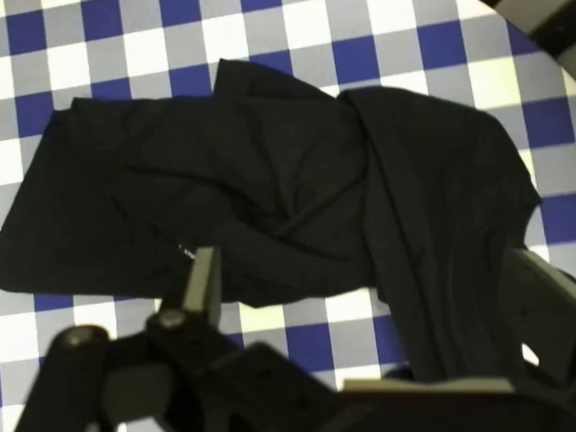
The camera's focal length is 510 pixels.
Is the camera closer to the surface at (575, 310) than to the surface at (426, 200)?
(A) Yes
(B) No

(A)

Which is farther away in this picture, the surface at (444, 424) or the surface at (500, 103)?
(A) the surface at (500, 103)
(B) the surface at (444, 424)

(A)

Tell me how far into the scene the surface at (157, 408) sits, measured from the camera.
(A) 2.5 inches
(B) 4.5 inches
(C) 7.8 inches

(B)

